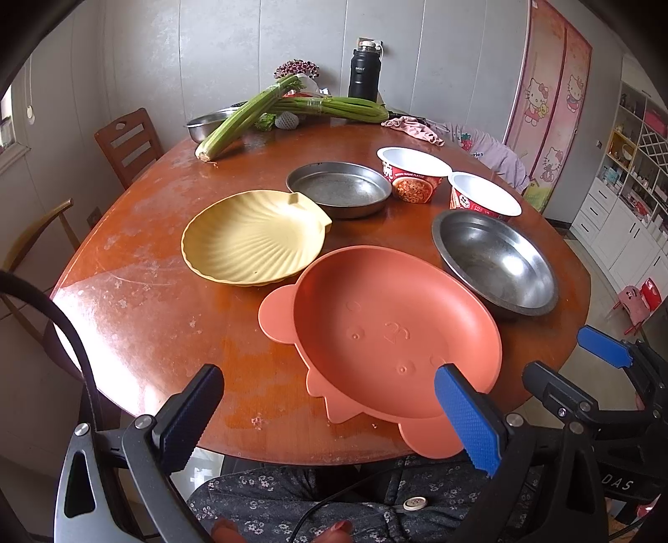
The distance between the lens and the surface at (400,381) is 6.3 inches.
Seen from the camera, the surface at (306,173) lies at a depth of 13.7 inches.
The camera sees the surface at (534,199) at a depth of 64.7 inches.
The distance between the lens and the surface at (403,475) is 9.0 inches.
Looking through the camera, the surface at (143,125) is about 32.4 inches away.
Measured from the camera, the surface at (375,184) is 13.6 inches away.
In camera coordinates, the surface at (120,343) has a depth of 6.6 inches.
A straight line from the surface at (403,475) to the surface at (400,381) would be 6.7 inches long.
